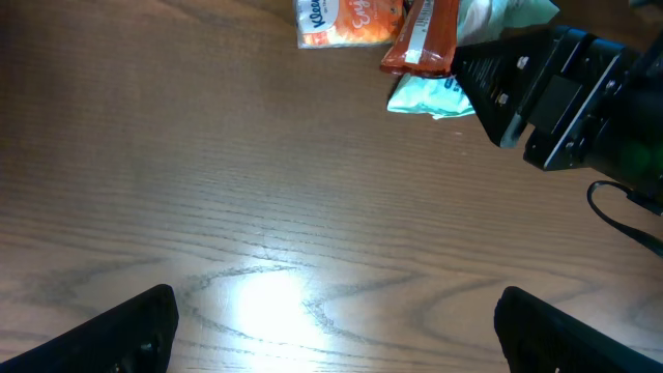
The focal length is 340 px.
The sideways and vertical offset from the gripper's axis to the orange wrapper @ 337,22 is 0.2 cm right and 7.3 cm up.
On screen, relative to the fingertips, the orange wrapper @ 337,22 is higher.
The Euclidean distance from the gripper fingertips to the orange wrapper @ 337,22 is 18.9 cm.
